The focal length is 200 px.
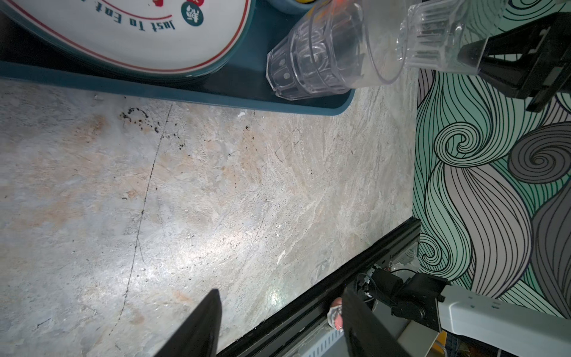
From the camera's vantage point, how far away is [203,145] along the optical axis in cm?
22.7

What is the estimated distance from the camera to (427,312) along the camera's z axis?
1.100 feet

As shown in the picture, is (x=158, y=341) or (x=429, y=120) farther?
(x=429, y=120)

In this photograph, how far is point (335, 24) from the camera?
0.536ft

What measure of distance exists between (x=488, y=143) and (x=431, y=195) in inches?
7.18

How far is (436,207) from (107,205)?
774mm

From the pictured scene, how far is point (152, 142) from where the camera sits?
19.8 centimetres

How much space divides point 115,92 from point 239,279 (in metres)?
0.236

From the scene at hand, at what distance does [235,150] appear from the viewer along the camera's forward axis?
251 millimetres

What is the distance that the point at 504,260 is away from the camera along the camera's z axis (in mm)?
522

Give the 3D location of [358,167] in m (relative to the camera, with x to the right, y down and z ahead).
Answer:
(0.159, -0.032, 0.414)

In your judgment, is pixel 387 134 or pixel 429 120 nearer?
pixel 387 134

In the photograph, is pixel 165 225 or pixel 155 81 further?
pixel 165 225

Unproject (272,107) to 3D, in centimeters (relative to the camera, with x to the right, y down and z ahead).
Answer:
(-0.9, -6.7, 18.9)

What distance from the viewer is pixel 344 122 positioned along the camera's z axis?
0.371 meters

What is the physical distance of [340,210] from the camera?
1.291ft

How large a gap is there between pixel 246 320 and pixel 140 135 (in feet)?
0.857
